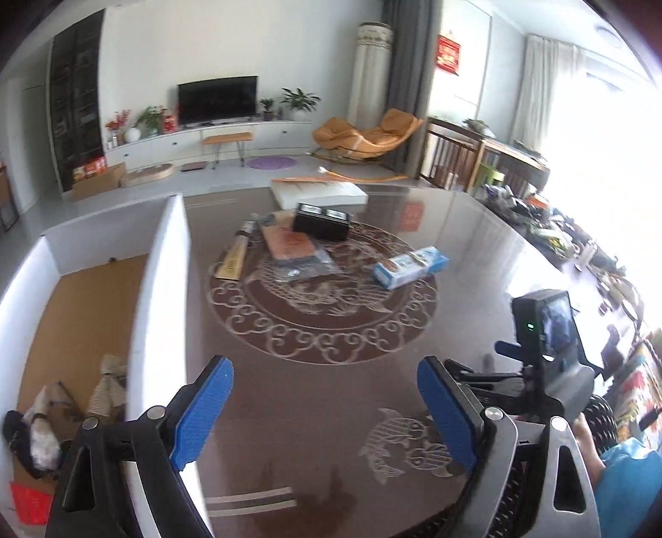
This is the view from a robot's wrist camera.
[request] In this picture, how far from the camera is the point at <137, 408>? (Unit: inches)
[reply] 4.4 inches.
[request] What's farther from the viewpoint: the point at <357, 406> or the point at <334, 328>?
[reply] The point at <334, 328>.
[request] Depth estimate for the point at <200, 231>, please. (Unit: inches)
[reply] 18.0 inches.
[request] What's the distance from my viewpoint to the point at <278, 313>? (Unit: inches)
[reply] 12.8 inches.
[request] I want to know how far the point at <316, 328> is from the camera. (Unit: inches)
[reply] 12.3 inches.
